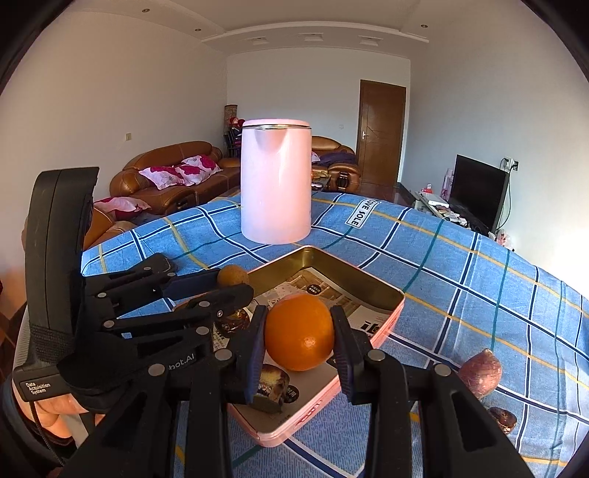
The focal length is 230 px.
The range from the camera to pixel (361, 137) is 3.69 m.
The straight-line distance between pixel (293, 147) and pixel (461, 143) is 2.38 m.
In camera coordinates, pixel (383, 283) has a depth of 0.24 m.
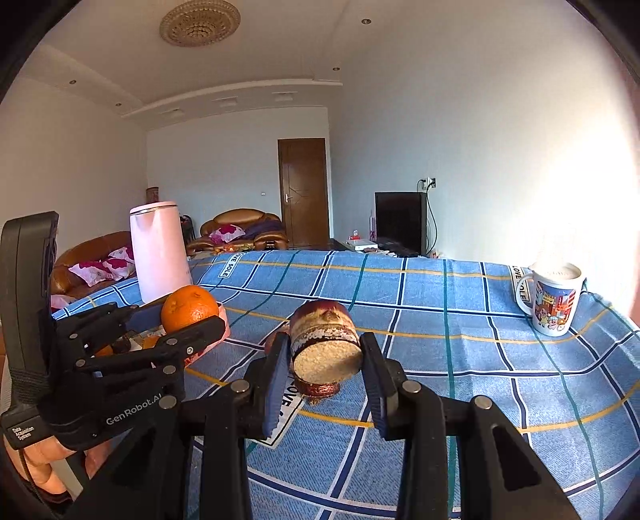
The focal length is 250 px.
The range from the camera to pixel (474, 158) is 1.11 m.
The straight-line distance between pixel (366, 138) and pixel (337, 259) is 2.63 m.
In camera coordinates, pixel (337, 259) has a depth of 0.49 m.
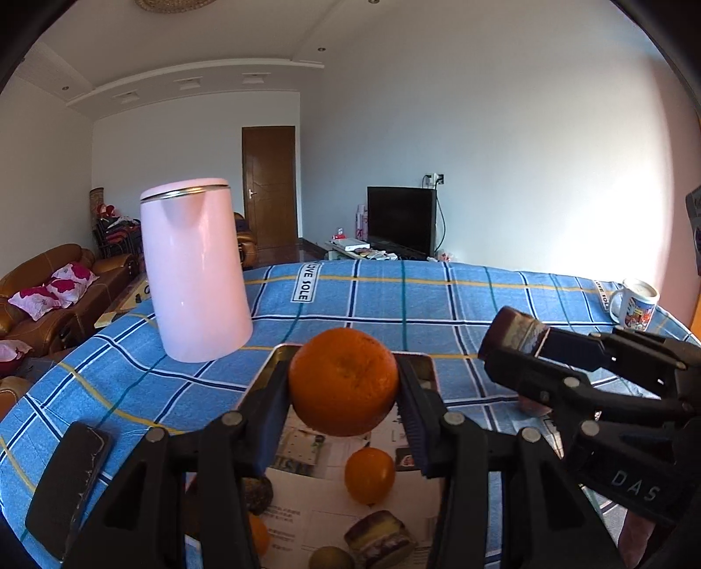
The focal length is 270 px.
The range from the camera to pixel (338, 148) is 2.75 m.
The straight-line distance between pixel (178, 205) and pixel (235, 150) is 4.15 m.
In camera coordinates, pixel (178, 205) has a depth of 0.23 m.
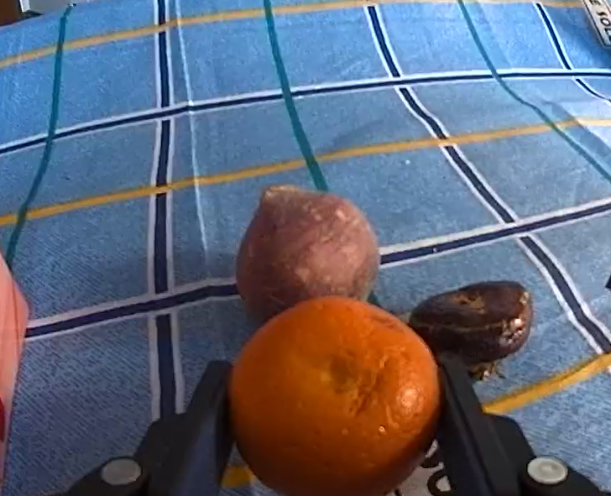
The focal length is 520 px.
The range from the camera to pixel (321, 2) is 0.35 m.
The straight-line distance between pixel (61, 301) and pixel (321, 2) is 0.28 m.
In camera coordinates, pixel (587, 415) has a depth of 0.15 m.
